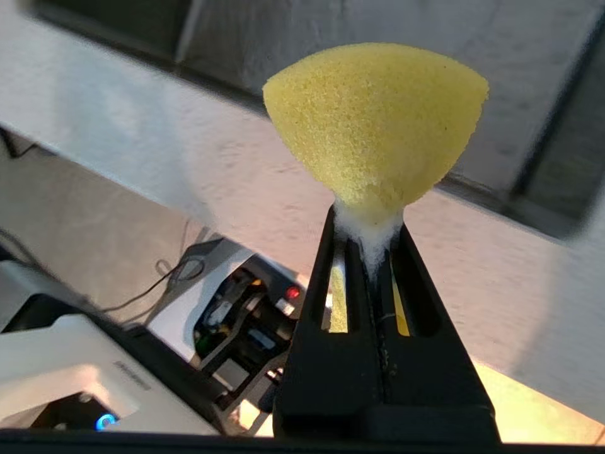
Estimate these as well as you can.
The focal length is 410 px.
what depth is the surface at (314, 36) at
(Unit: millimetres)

527 millimetres.

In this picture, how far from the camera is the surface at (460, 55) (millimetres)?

477 millimetres.

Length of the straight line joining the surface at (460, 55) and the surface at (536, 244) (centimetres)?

30.3 centimetres.

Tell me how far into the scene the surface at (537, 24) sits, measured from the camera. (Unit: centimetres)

44.9 centimetres.

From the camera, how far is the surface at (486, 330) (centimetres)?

28.5 centimetres.

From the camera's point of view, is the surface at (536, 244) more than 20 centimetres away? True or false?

True.

